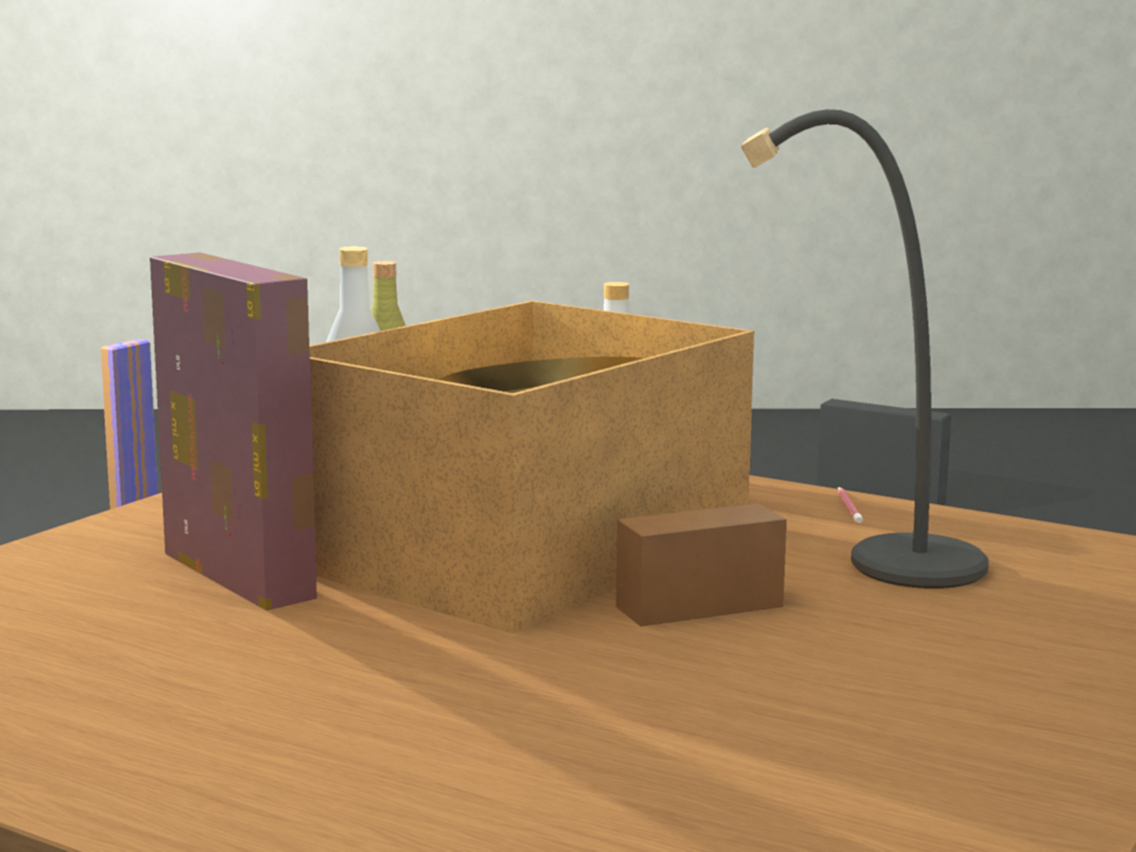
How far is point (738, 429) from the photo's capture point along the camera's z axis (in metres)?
1.76

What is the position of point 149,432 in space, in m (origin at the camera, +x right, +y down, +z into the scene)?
(-0.872, 0.013, 3.472)

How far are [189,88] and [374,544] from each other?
358.8 centimetres

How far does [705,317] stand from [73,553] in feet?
11.62

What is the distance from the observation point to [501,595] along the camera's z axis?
1.50 metres

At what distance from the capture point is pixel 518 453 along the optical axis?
146.6 centimetres

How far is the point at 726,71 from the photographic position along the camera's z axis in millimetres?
4926

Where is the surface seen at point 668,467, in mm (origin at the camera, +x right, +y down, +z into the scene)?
(101, 41, 1665)

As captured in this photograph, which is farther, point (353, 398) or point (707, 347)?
point (707, 347)

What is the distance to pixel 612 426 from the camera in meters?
1.57

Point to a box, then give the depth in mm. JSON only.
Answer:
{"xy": [236, 424], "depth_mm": 1546}

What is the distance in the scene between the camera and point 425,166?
4958 millimetres

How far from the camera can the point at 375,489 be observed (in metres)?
1.58

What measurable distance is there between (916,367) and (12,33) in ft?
12.75

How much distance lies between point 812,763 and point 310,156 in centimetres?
395.5

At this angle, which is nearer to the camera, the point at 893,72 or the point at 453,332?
the point at 453,332

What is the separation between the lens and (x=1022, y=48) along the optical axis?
16.218 ft

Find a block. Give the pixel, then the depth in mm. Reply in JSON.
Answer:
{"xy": [700, 563], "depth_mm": 1529}

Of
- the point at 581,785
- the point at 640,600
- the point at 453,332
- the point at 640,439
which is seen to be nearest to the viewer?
the point at 581,785
